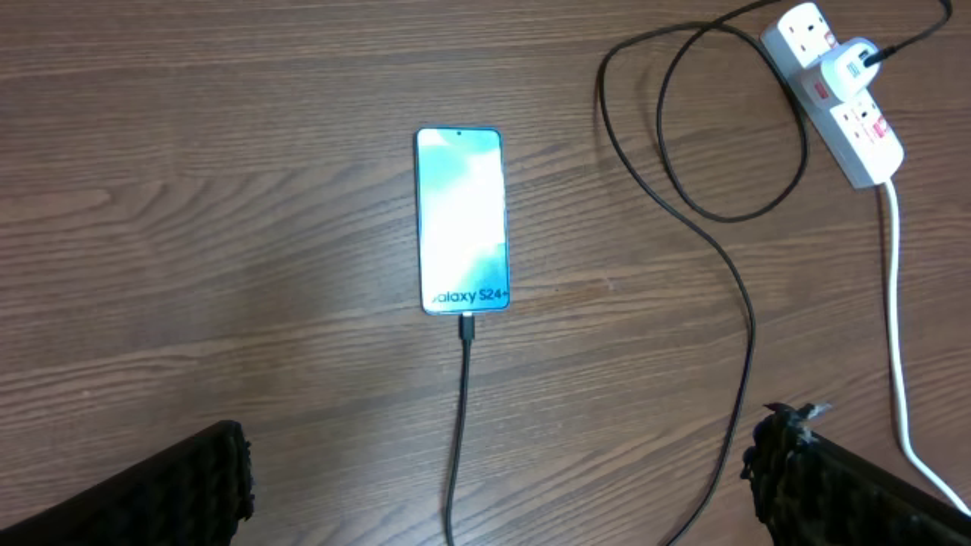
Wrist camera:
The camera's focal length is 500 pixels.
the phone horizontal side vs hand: left
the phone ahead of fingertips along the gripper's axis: 31.8cm
